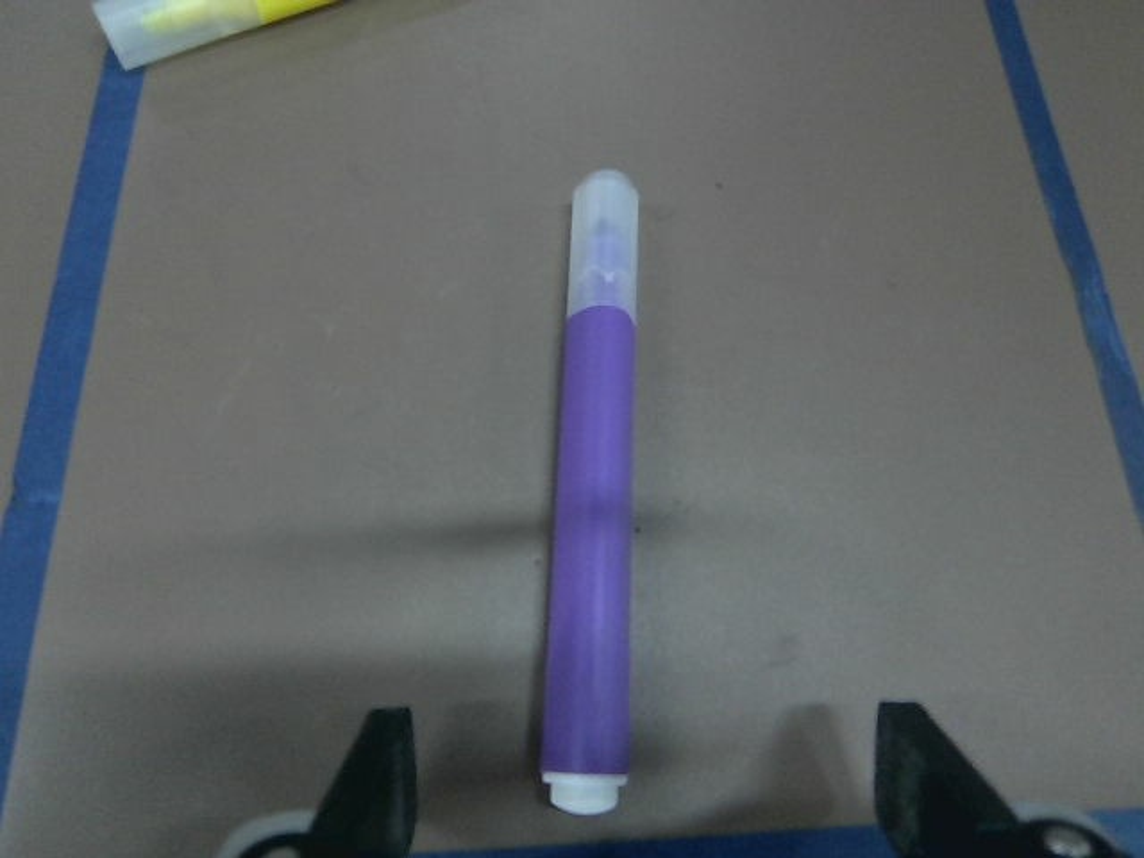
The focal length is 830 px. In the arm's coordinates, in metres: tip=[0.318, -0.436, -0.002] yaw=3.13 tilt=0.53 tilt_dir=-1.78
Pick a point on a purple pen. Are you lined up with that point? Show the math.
Purple pen: pixel (594, 592)
Spot straight below the gripper: (639, 729)
Offset right in the picture ≈ -0.009 m
Offset up in the picture ≈ 0.025 m
Picture right, in the arm's axes = (cos(yaw), sin(yaw)) = (cos(3.13), sin(3.13)) = (-1.000, 0.012)
Picture up, in the arm's axes = (-sin(yaw), cos(yaw)) = (-0.012, -1.000)
Move = offset right × picture right + offset up × picture up = -0.009 × (-1.000, 0.012) + 0.025 × (-0.012, -1.000) = (0.009, -0.025) m
Target = tip + move = (0.318, -0.436) + (0.009, -0.025) = (0.327, -0.461) m
Length of the move = √(0.009² + (-0.025)²) = 0.027 m
Lined up (within 0.02 m)? 0.027 ≥ 0.02, so no
